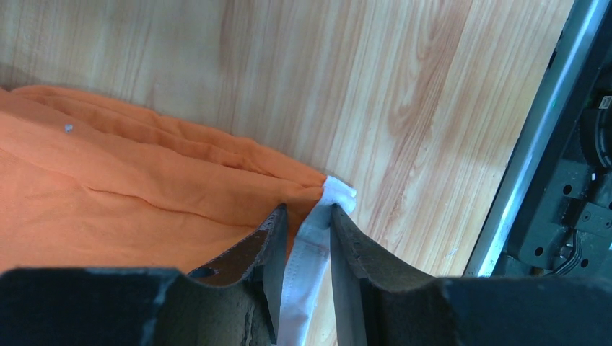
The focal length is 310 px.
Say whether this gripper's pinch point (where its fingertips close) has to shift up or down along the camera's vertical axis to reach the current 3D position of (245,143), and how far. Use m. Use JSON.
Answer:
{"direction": "up", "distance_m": 0.032}

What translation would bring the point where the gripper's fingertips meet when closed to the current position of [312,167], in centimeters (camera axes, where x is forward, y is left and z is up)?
(0.3, -0.2, 2.2)

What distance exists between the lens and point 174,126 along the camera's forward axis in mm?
132

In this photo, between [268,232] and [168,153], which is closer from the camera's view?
[268,232]

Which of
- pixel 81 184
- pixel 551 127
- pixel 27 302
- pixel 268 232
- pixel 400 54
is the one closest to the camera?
pixel 27 302

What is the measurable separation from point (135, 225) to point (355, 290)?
112mm

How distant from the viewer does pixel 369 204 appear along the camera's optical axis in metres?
0.164

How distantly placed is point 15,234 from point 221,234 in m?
0.082

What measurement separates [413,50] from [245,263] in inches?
5.03

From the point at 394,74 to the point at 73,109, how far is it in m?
0.139

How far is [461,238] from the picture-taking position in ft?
0.599

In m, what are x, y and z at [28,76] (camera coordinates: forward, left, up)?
(0.119, 0.109, 0.038)

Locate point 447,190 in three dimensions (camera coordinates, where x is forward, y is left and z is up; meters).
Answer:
(0.173, -0.075, -0.008)

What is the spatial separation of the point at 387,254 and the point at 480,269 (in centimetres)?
13.7

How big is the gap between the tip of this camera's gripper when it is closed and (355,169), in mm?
33

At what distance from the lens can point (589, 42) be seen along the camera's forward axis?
17.1 cm

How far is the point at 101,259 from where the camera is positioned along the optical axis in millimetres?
138

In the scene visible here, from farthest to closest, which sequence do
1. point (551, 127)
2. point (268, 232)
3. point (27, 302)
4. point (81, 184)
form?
point (551, 127)
point (81, 184)
point (268, 232)
point (27, 302)

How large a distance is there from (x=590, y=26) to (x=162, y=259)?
0.837 feet

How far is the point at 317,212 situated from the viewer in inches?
5.90

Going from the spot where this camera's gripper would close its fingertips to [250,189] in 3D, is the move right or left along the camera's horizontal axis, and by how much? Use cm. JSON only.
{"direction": "left", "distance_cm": 2.6}

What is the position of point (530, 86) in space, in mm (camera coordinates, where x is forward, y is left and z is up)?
(170, -120, 49)

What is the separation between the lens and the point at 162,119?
0.429 feet

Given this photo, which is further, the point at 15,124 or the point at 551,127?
the point at 551,127

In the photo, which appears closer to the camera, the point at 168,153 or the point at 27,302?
the point at 27,302

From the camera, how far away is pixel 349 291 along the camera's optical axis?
0.079 m

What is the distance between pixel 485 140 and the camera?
17.1 cm
